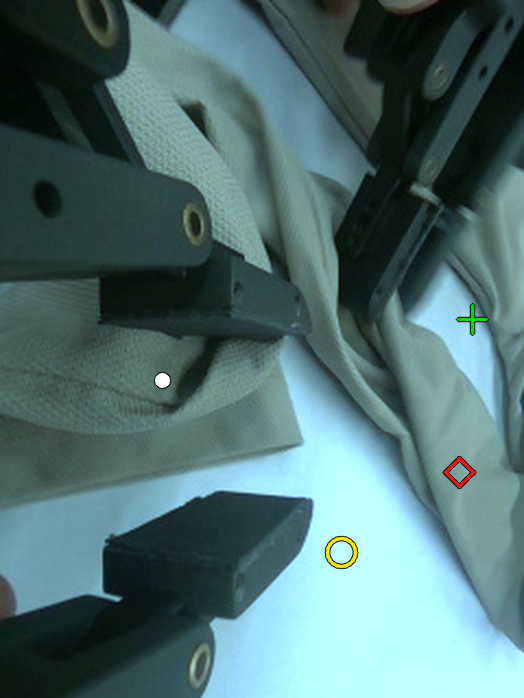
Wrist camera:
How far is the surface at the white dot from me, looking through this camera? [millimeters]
101 mm or so.
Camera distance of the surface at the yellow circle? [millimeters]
It's about 147 mm away.
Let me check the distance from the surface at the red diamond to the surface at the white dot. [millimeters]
Around 121 mm.
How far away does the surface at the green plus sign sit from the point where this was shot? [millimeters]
Estimated at 219 mm.
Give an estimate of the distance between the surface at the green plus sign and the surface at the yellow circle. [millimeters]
Roughly 128 mm in a straight line.
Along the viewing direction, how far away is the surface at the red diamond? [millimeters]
The camera is 169 mm from the surface at the red diamond.
